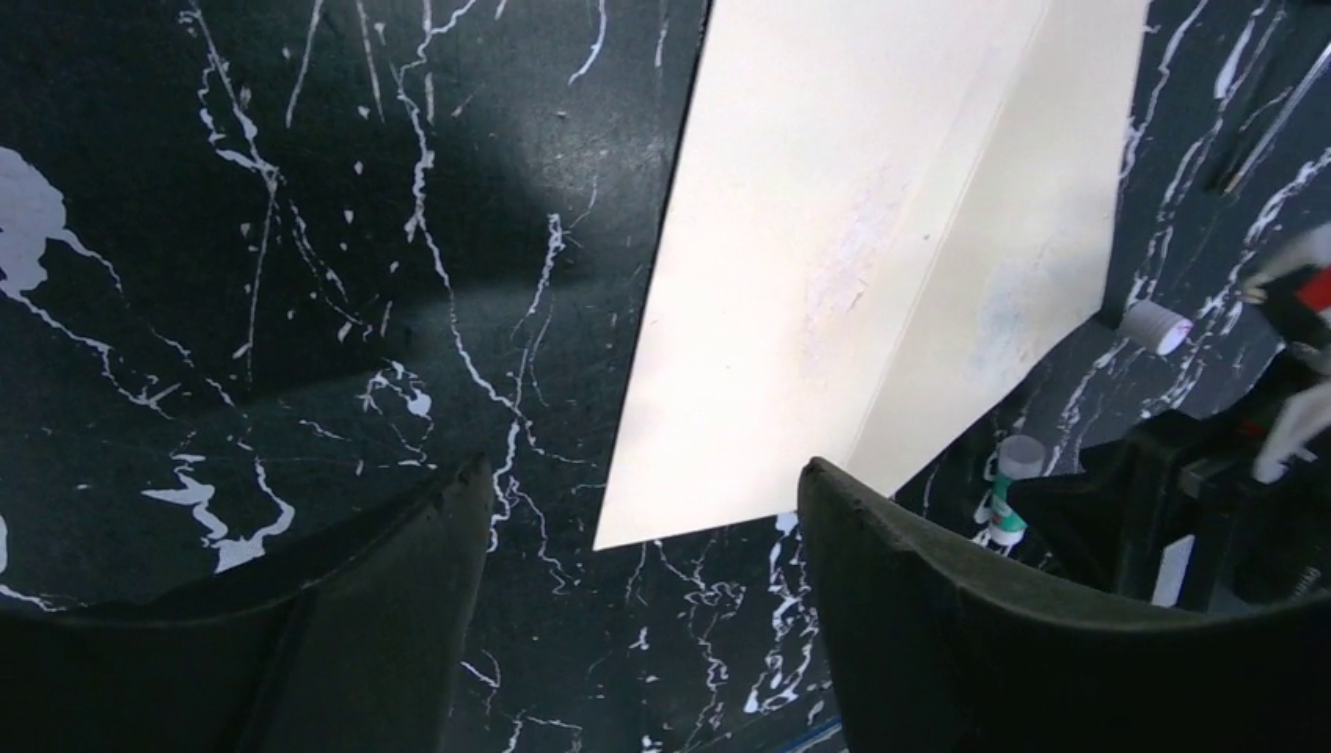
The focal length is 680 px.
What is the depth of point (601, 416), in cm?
20.8
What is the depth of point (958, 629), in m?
0.074
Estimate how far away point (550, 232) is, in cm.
16.6
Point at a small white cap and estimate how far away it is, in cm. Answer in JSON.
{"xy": [1152, 325], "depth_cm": 31.9}
